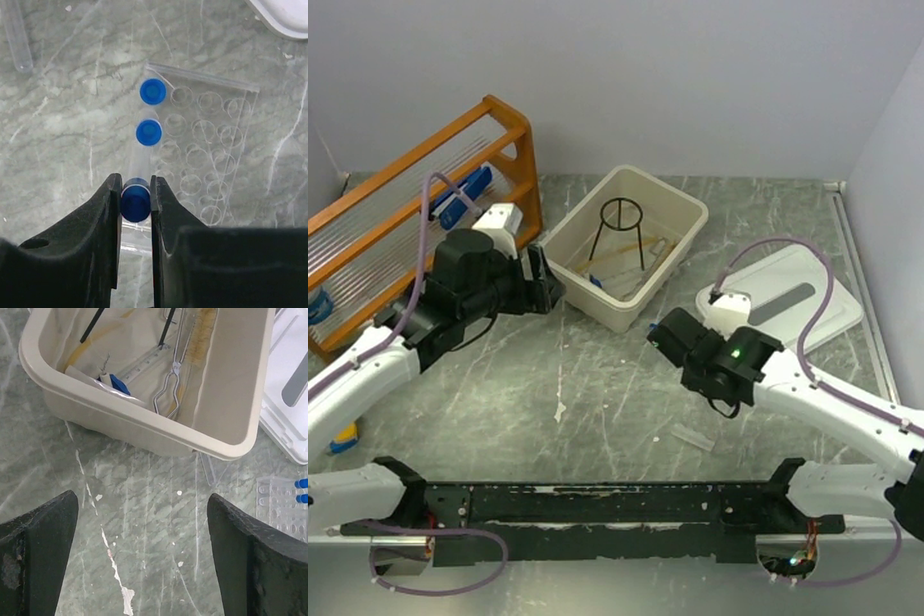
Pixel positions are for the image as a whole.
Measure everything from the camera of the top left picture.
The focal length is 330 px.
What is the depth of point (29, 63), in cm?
23.6
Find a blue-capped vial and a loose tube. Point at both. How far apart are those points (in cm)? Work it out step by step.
Blue-capped vial: pixel (135, 203), depth ≈ 13.1 cm
Loose tube: pixel (13, 28), depth ≈ 22.7 cm
Offset across the image ≈ 13.7 cm
Depth offset = 22.7 - 13.1 = 9.6 cm
Distance = √(offset across the image² + depth offset²) = √(13.7² + 9.6²) = 16.7 cm
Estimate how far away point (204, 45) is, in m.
0.237
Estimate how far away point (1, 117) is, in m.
0.250
